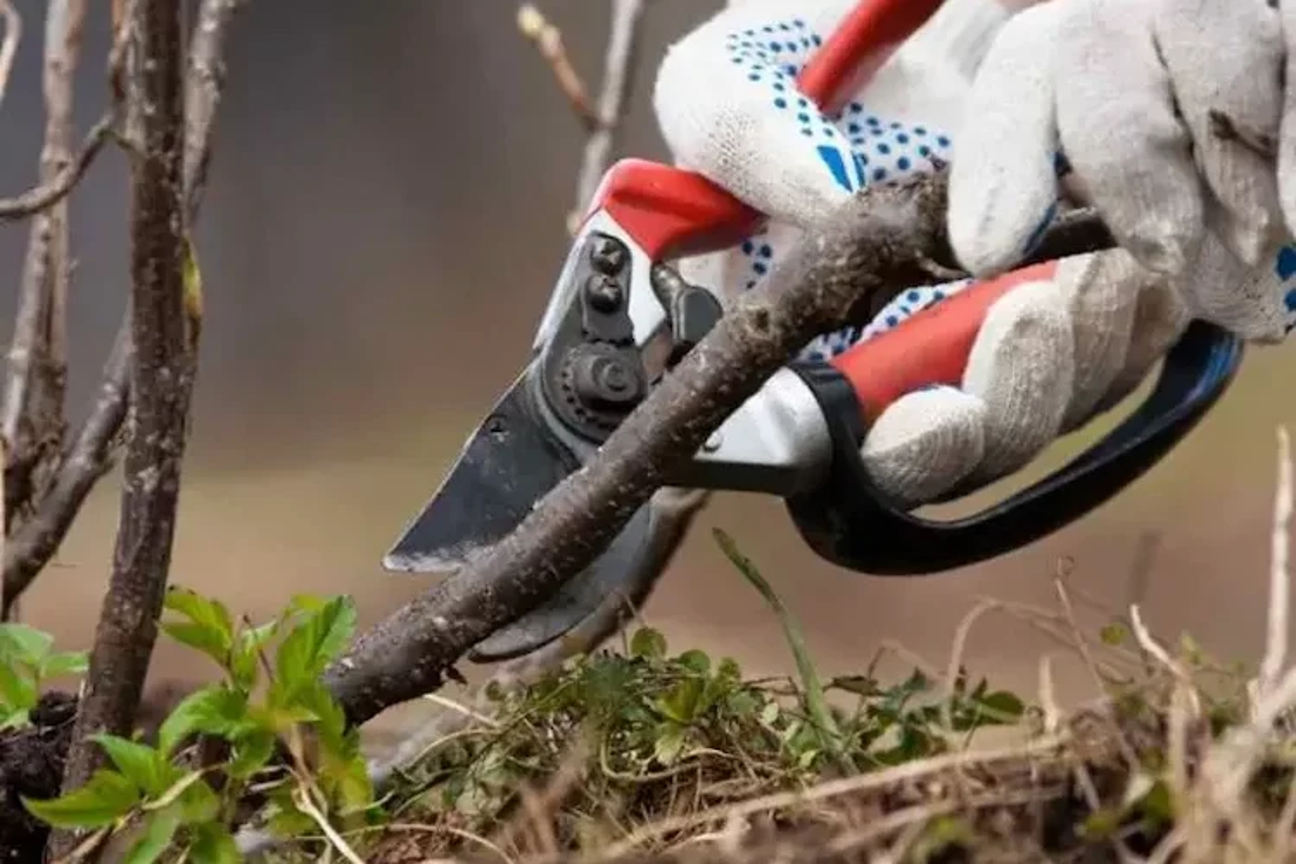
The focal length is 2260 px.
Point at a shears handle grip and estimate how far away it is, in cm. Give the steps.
Pixel: (1018, 517)
Opposite edges: (800, 531), (1232, 379)
Span in pixels = √((1232 − 800)² + (531 − 379)²) = 458 px
Real span ≈ 11.6 cm
Distance = focal length × real span ÷ span in pixels = 2260 × 11.6 ÷ 458 = 57.2 cm
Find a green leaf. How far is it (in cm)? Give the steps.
Pixel: (797, 654)
Opposite edges: (721, 529), (856, 773)
Span in pixels = √((856 − 721)² + (773 − 529)²) = 279 px
Real span ≈ 6.2 cm
Distance = focal length × real span ÷ span in pixels = 2260 × 6.2 ÷ 279 = 50.2 cm
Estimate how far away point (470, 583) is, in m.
0.49
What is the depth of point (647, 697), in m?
0.51
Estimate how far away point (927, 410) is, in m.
0.55
